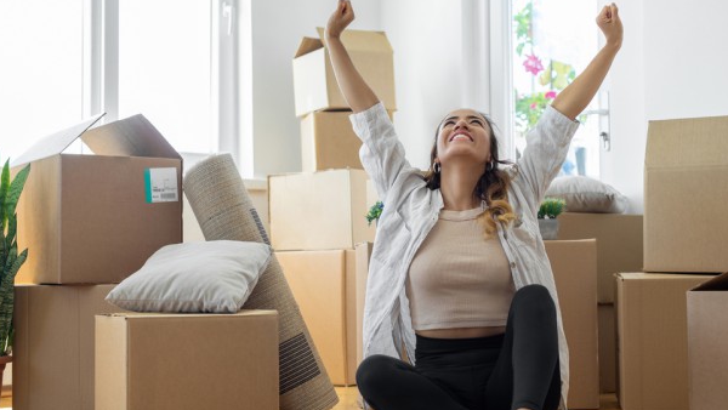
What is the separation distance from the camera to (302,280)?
3.57 metres

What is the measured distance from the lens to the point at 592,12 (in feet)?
12.2

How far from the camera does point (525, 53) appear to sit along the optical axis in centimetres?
393

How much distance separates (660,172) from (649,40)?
82cm

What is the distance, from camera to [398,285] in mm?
2246

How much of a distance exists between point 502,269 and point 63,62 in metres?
2.22

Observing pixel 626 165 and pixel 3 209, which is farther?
pixel 626 165

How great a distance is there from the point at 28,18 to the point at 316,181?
4.07ft

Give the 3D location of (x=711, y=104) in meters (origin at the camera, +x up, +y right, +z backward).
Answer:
(0.33, 1.13, -3.12)

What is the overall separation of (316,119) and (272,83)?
1.52ft

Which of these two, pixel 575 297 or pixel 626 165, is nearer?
pixel 575 297

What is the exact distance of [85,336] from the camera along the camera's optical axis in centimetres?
268

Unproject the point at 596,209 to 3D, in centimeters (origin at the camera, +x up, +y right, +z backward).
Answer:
(-1, 77, -320)

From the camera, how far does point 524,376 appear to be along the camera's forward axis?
6.38 feet

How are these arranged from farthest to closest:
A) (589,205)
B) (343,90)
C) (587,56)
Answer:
(587,56) → (589,205) → (343,90)

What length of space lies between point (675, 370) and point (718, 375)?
23.6 inches

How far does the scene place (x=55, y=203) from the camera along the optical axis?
266 cm

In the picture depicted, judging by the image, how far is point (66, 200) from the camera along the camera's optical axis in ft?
8.70

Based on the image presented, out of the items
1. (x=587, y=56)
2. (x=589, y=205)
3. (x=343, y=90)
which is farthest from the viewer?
(x=587, y=56)

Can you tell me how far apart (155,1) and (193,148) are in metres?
0.61

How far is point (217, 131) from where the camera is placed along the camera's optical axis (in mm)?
4069

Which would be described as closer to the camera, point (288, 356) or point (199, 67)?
point (288, 356)

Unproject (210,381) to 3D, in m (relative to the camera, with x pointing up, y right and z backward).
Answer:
(-0.42, -0.37, -2.30)
